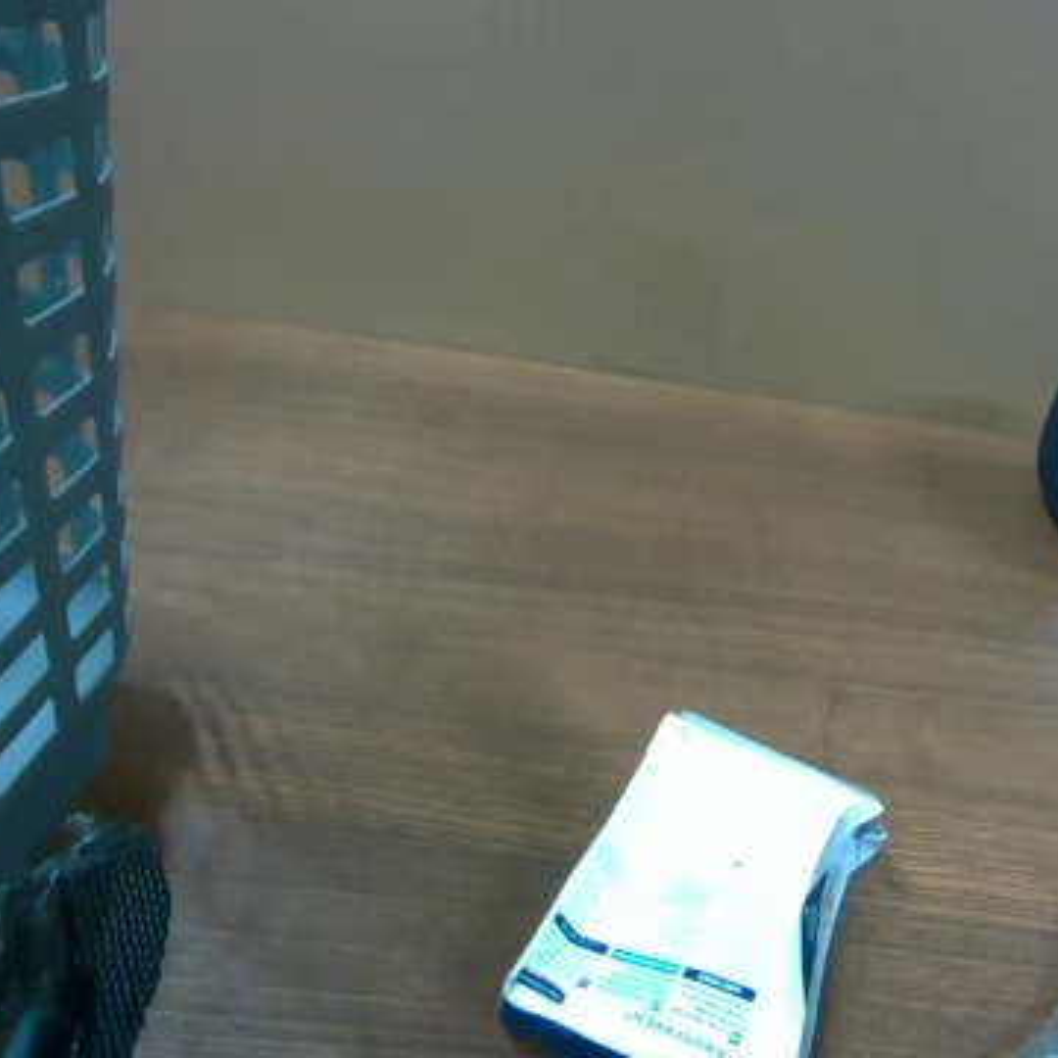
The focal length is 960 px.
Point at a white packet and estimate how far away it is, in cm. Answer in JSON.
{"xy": [674, 959], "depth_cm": 25.0}
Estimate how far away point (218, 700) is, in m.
0.340
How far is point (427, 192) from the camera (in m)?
0.575
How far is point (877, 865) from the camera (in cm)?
31.6
